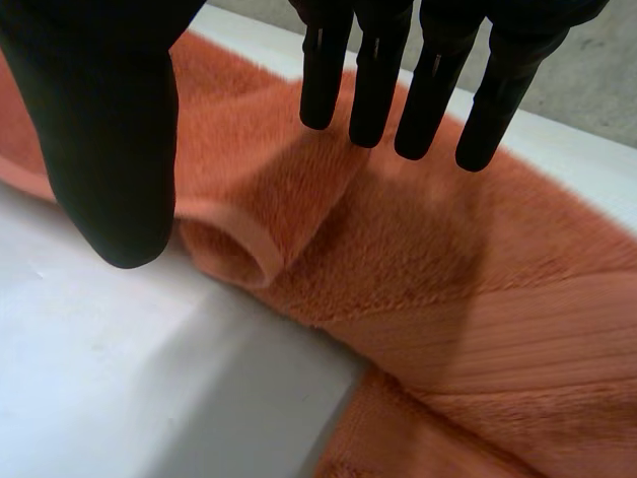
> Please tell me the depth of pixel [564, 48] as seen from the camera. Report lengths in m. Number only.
0.562
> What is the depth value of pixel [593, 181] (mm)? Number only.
422
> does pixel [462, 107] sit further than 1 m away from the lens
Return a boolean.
False
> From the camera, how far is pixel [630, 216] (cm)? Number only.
36.6
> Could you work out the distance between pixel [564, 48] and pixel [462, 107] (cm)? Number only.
17.8
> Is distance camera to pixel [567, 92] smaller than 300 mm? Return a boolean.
False
